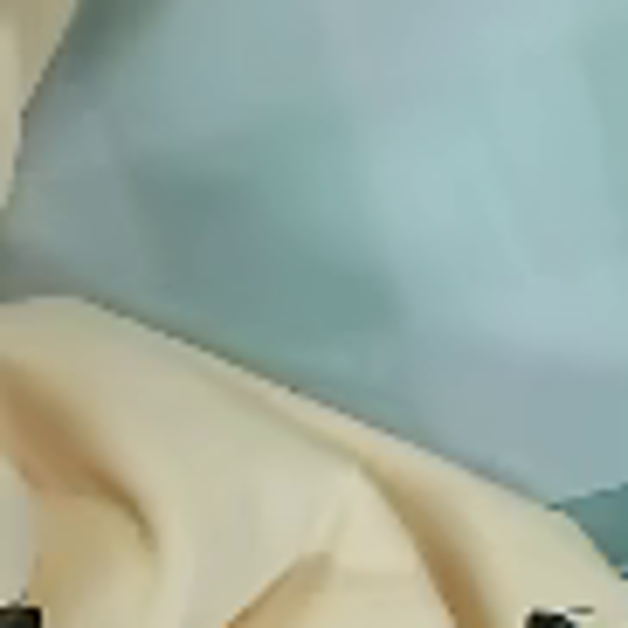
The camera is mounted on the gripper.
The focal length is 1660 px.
[INFO] the point at (106, 348) depth value (inches): 10.9
[INFO] the point at (445, 251) depth value (inches): 11.1
[INFO] the point at (148, 265) depth value (inches): 11.2
[INFO] the point at (31, 320) depth value (inches): 10.8
